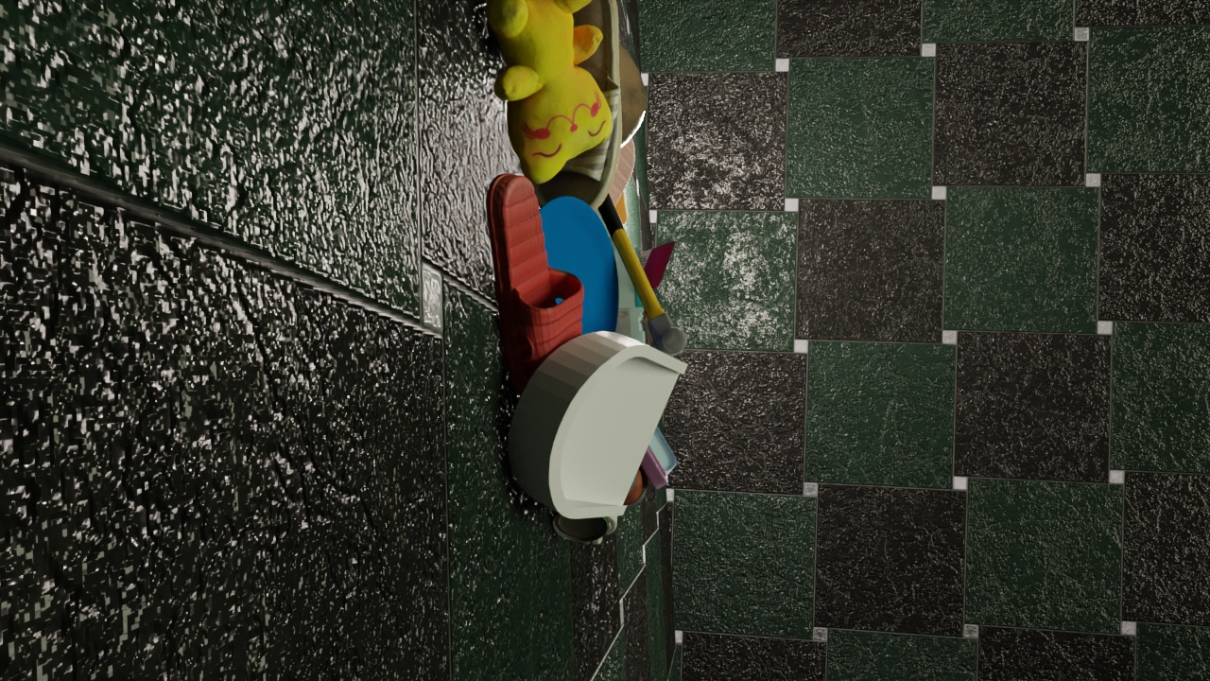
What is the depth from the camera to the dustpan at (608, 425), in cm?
89.5
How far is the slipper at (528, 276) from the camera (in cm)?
84.3
